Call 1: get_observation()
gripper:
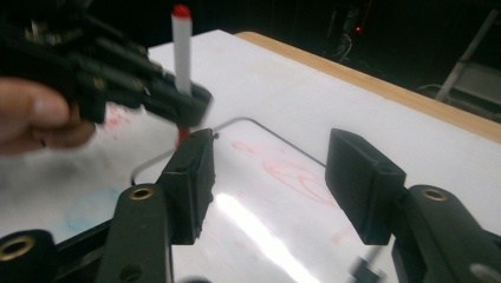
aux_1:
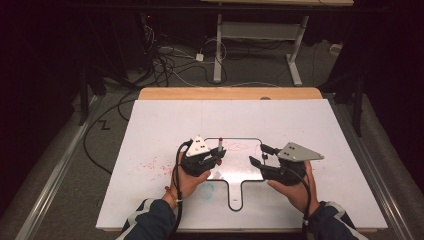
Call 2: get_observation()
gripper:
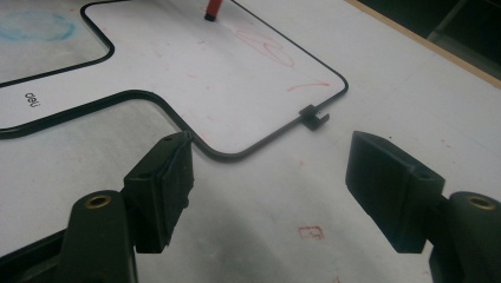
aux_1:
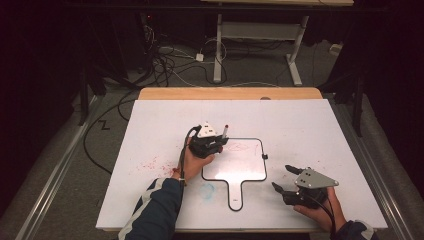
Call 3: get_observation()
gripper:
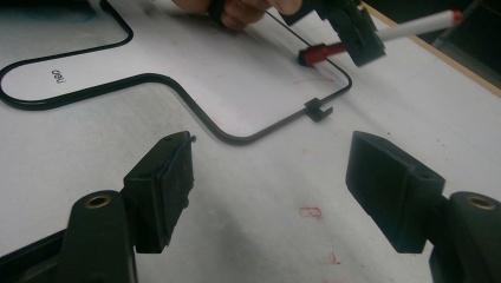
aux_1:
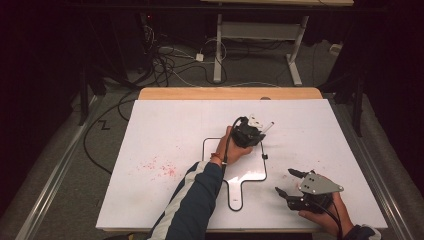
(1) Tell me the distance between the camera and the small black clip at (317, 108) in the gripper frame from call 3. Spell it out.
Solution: twenty-one centimetres
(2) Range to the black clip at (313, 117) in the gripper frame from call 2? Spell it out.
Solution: twenty centimetres
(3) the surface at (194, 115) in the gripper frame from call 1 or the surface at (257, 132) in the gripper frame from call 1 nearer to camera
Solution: the surface at (194, 115) in the gripper frame from call 1
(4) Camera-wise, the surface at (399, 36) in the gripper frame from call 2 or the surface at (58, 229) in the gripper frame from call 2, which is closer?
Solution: the surface at (58, 229) in the gripper frame from call 2
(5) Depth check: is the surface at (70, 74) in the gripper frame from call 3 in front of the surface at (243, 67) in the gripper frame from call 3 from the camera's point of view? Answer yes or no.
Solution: yes
